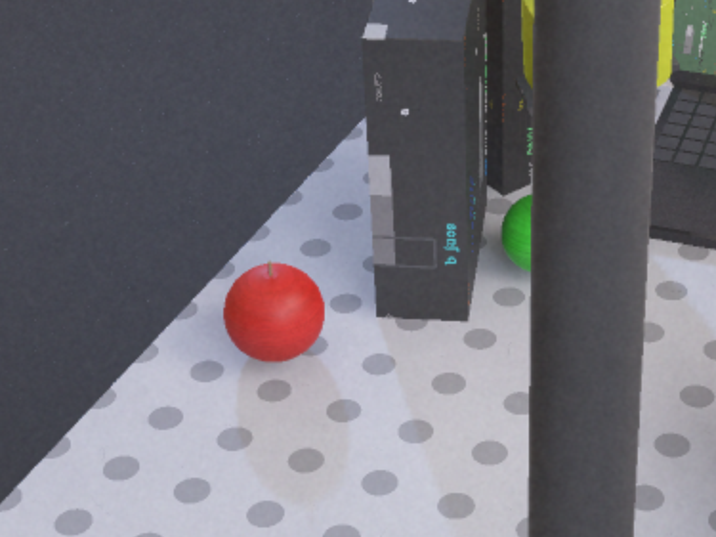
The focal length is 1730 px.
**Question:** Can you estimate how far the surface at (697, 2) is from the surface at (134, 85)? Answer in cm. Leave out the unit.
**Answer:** 157

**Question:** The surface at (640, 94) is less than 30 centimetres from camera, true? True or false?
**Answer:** false

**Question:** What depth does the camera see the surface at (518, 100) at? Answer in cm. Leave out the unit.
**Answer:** 127

